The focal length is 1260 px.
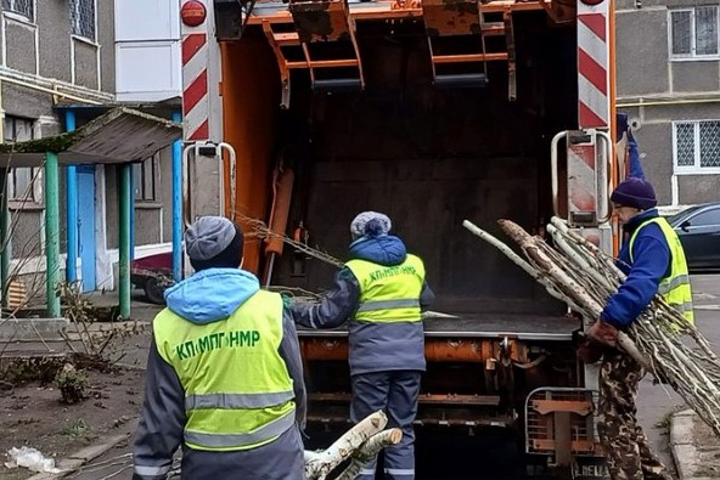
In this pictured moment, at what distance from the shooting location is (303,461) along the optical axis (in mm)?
4119

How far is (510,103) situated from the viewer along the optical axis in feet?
29.9

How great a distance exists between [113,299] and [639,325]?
12.8 metres

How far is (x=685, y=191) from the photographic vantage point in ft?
97.9

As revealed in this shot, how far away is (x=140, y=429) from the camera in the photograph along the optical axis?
3.96m

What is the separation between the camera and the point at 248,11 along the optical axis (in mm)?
8058

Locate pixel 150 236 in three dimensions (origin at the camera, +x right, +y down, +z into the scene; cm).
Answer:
(-372, -7, 2207)

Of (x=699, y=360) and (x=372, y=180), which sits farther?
(x=372, y=180)

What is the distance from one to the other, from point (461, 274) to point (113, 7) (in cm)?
1373

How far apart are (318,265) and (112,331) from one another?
3.21 meters

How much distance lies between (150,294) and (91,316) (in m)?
3.82

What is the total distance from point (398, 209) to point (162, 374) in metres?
5.34

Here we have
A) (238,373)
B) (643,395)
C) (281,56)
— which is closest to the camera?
(238,373)

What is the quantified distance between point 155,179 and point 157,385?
62.1ft

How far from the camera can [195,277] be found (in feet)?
13.3

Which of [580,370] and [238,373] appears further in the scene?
[580,370]

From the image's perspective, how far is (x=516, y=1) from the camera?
773 cm

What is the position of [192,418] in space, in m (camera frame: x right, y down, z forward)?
(-0.53, 0.57, 3.96)

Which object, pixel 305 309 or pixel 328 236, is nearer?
pixel 305 309

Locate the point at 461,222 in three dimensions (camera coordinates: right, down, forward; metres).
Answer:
(0.72, -0.12, 9.14)

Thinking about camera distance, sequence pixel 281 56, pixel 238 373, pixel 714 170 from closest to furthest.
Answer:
pixel 238 373, pixel 281 56, pixel 714 170

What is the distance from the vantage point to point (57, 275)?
15.9 meters

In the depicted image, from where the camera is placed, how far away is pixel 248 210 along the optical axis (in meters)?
8.43
